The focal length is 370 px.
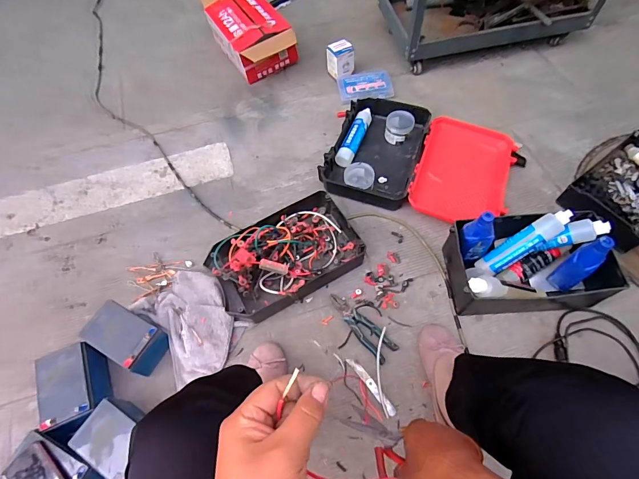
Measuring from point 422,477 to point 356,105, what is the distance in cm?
102.4

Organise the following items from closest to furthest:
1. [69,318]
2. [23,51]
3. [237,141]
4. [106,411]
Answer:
[106,411], [69,318], [237,141], [23,51]

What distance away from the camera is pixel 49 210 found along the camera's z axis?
1.08 meters

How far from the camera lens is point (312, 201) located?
0.99 meters

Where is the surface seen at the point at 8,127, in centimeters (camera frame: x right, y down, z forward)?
(-104.6, -37.8, 123.9)

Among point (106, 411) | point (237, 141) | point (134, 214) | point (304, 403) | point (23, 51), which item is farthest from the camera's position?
point (23, 51)

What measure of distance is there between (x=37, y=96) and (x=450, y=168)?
143.6 cm

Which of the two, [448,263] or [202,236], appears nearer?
[448,263]

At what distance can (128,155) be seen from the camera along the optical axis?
116.6cm

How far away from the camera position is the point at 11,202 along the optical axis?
1.09 m

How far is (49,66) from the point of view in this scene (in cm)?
139.7

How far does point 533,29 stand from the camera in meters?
1.20

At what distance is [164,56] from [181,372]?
3.928 feet

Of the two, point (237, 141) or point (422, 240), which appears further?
point (237, 141)

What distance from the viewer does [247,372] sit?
66.5 cm

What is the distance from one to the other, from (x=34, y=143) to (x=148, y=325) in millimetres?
835

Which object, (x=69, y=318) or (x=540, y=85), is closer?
(x=69, y=318)

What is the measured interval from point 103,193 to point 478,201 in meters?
1.08

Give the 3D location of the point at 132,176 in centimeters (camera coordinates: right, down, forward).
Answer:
(-57.4, -19.3, 112.7)

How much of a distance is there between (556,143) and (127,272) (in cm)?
127.9

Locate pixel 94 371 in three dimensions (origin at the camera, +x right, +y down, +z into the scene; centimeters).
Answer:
(-47.5, 27.9, 77.8)

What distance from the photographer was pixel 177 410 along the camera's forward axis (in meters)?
0.37

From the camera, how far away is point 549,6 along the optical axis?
1.32 m
